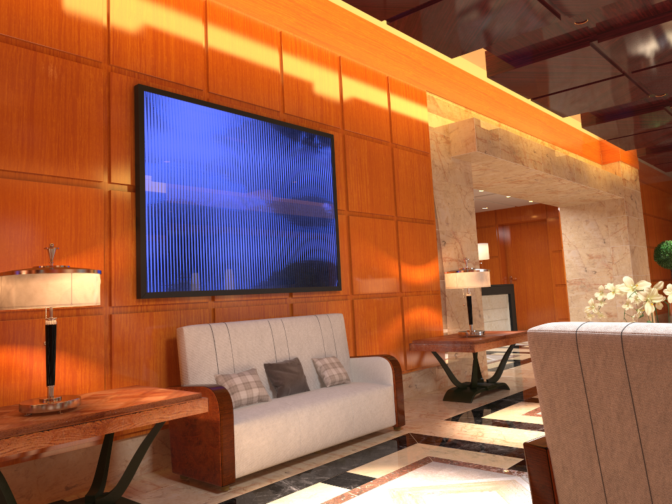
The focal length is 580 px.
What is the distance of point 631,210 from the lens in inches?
470

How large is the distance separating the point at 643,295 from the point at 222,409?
7.66 feet

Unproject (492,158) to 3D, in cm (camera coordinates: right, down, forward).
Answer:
(201, -90, 747)

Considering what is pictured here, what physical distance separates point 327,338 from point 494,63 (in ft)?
11.2

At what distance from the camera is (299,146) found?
5.08 metres

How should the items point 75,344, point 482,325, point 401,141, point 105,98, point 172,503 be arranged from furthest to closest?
point 482,325
point 401,141
point 105,98
point 75,344
point 172,503

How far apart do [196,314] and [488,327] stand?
7812 mm

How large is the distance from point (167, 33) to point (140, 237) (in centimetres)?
154

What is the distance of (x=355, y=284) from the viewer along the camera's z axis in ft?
18.1

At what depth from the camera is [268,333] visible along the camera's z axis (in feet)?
14.0

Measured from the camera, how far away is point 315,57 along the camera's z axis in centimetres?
546

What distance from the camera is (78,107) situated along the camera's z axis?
367 cm

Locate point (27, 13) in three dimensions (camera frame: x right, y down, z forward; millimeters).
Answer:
(-1855, -1296, 3500)

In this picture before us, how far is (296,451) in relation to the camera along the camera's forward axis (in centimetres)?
372

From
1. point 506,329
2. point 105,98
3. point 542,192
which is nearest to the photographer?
point 105,98

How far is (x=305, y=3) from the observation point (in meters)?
5.48

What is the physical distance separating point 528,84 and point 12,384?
5.59 m

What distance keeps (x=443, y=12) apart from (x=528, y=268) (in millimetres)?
11059

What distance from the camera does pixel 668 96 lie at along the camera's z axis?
7.35 meters

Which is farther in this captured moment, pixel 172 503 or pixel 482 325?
pixel 482 325

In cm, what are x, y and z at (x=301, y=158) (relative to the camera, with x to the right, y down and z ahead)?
(-30, -61, 508)

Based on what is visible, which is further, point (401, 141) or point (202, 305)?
point (401, 141)

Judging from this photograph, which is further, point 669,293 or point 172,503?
point 172,503
